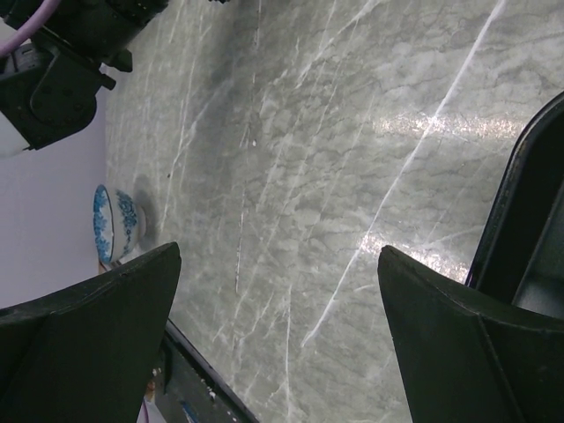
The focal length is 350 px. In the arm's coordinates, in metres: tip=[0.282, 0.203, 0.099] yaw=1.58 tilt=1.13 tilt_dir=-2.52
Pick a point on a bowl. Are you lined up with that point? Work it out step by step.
Bowl: at (120, 224)
Spot straight below the gripper: (395, 236)
Error right in the image ≈ -0.396 m
Error up in the image ≈ -0.014 m, after correcting for the viewing angle (in raw pixels, the point is above the landing spot)
Image right, in the arm's axes = (cos(yaw), sin(yaw)) = (cos(1.58), sin(1.58)) = (-0.009, 1.000)
Image up, in the arm's axes = (-sin(yaw), cos(yaw)) = (-1.000, -0.009)
Move = error right × image right + error up × image up = -0.396 × (-0.009, 1.000) + (-0.014) × (-1.000, -0.009) = (0.018, -0.396) m
New position = tip + move = (0.282, 0.203) + (0.018, -0.396) = (0.300, -0.193) m
Distance to move = √(0.018² + (-0.396)²) = 0.396 m
Lined up (within 0.02 m)? 0.396 ≥ 0.02, so no
